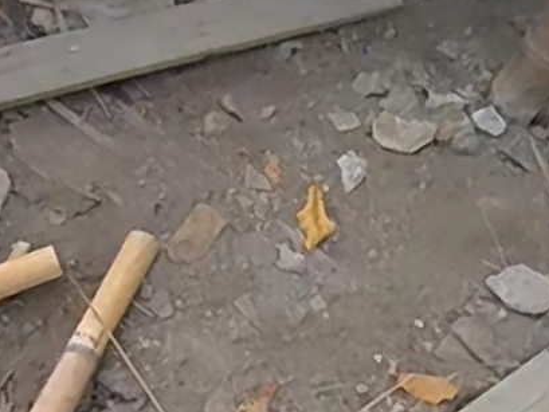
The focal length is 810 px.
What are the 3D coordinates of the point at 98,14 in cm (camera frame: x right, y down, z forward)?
(-23.3, -25.5, 106.1)

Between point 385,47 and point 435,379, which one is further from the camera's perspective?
point 385,47

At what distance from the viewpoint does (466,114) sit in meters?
1.05

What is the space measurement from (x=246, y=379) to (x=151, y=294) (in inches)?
5.55

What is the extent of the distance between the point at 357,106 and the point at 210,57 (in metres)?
0.21

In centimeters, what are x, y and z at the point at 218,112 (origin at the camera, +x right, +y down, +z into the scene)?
(-7.2, -12.0, 103.6)

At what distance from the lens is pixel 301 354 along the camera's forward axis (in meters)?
0.89

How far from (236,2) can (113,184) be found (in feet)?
1.08

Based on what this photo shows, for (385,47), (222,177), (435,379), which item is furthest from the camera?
(385,47)

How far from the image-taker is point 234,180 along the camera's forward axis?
99.4cm

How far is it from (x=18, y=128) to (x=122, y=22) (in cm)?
20.0

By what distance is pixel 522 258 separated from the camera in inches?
38.10

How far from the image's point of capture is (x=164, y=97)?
1.05m

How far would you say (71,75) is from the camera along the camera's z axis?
1.03 m

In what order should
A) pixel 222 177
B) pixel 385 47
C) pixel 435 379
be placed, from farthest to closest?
pixel 385 47
pixel 222 177
pixel 435 379

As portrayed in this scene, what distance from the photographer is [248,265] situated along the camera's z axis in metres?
0.94

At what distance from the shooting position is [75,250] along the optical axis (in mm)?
929

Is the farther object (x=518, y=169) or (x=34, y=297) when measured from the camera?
(x=518, y=169)

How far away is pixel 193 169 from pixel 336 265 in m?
0.21

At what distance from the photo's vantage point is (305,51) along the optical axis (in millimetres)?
1096

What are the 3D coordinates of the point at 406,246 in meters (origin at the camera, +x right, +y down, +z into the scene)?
(0.152, 0.047, 0.971)

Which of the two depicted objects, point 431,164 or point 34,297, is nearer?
point 34,297

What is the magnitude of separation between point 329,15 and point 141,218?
39.7cm
